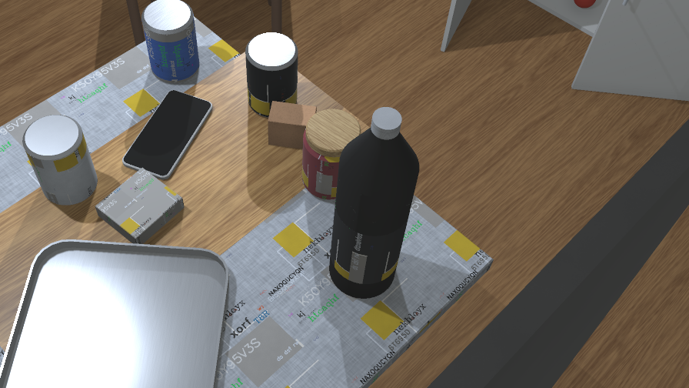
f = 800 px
Q1. Work out how far the bottle seen at x=372, y=206 is from the camera's viewpoint. I need it in millimetres.
A1. 866 mm.

Q2. Is the box seen at x=288, y=123 less than 500 mm away from where the picture was taken? Answer yes or no.
A2. No.

Q3. How much extra depth does the can seen at x=171, y=40 have over the spot at pixel x=261, y=341? I need it in millimetres.
A3. 152 mm.

Q4. Quick one: depth of the spot at pixel x=464, y=266? I need it in millimetres.
A4. 1080 mm.

Q5. The spot at pixel x=176, y=108 or the spot at pixel x=1, y=1: which one is nearer the camera?
A5. The spot at pixel x=176, y=108.

Q6. More than 2000 mm between the camera and the spot at pixel x=84, y=151? Answer yes or no.
A6. No.

Q7. what depth is the spot at pixel x=151, y=277 at
I need it in millimetres.
A7. 1037 mm.

Q8. Are the camera and the spot at pixel x=98, y=184 separated by more than 600 mm? Answer yes or no.
A8. Yes.

